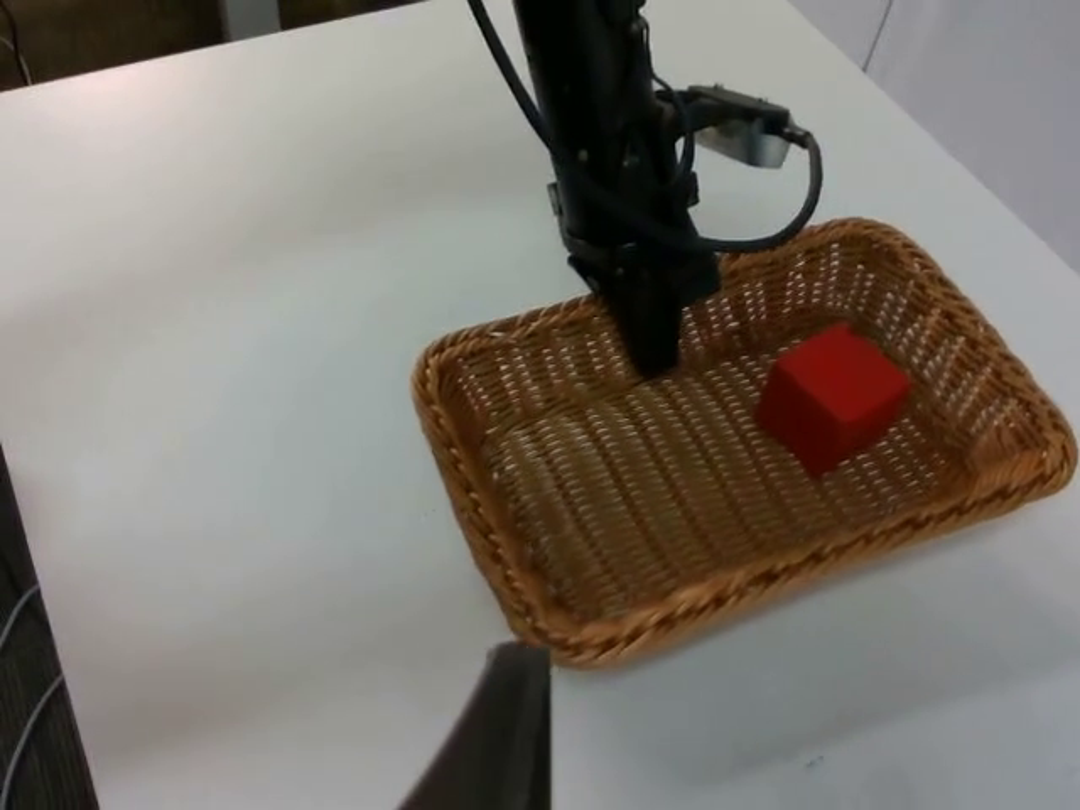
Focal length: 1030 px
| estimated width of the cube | 0.074 metres. |
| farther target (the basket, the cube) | The cube. |
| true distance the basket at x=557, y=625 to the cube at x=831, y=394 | 0.206 metres. |
